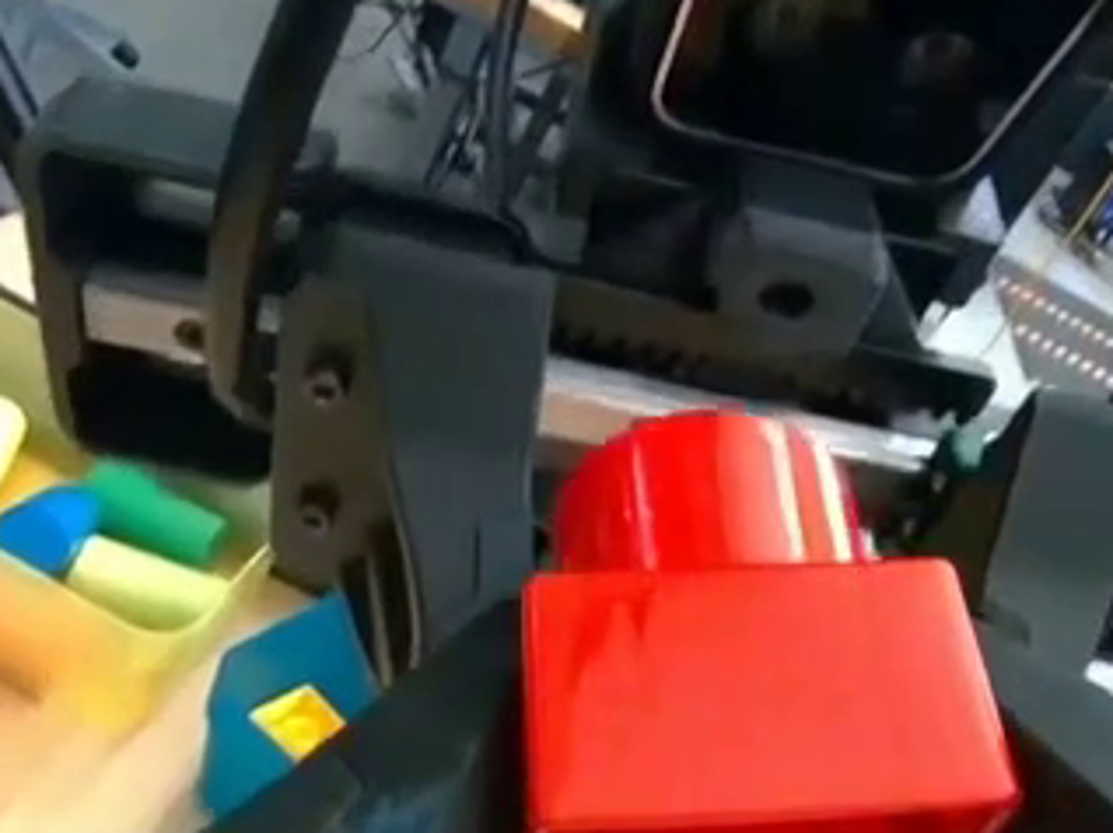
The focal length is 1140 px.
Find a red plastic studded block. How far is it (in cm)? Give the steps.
Pixel: (771, 792)
Edge pixels: (527, 736), (992, 708)
Apparent size = √((992 - 527)² + (736 - 708)²) = 466 px
True size ≈ 3.1 cm
Distance = focal length × true size / apparent size = 1140 × 3.1 / 466 = 7.6 cm
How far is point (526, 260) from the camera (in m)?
0.147
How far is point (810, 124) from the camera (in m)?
0.143
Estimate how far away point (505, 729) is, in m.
0.082
